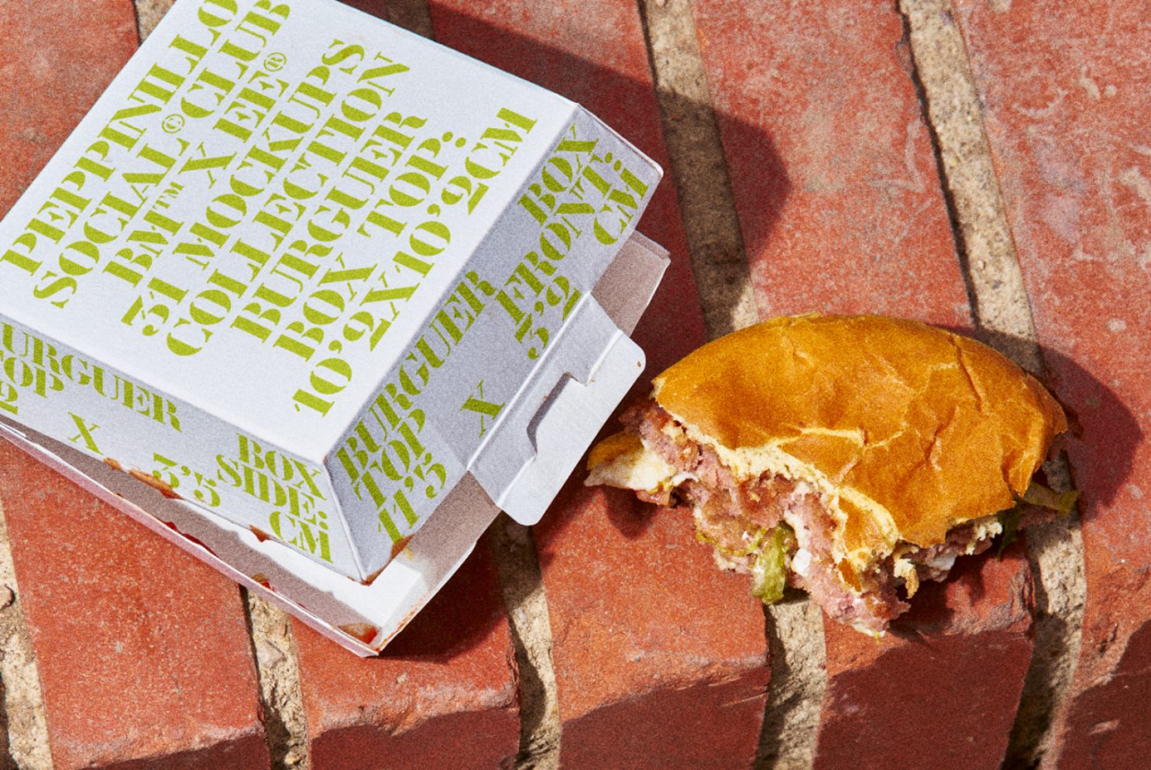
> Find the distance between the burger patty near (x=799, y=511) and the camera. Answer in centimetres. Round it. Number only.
45
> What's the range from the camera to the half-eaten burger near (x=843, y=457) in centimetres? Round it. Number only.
43
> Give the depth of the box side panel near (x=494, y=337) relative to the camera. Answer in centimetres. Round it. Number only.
43
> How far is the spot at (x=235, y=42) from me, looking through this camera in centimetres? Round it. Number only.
45
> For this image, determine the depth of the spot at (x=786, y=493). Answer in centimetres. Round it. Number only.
45
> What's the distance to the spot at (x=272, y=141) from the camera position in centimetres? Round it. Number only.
44
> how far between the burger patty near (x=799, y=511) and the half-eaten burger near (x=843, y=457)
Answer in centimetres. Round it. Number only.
2
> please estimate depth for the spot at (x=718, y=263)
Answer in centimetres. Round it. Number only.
48
